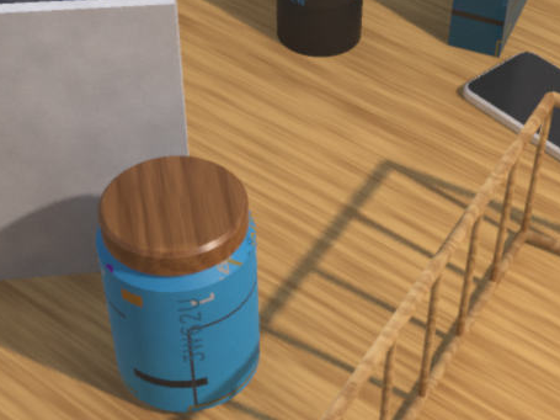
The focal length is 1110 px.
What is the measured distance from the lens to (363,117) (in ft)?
2.362

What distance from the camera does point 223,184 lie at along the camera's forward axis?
506mm

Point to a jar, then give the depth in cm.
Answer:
[180, 281], 48.5 cm

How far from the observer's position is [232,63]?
0.763 m

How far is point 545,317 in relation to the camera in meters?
0.594

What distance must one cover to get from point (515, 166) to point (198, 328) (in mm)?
176

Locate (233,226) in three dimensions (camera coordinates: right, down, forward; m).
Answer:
(-0.020, 0.007, 0.486)

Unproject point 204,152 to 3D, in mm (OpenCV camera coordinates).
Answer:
(-47, -36, 696)

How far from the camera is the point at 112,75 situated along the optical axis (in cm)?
53.3

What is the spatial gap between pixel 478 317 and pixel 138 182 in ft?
0.659

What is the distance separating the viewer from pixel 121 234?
1.583 feet

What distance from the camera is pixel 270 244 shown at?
0.636 m

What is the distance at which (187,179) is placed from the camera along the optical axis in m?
0.508
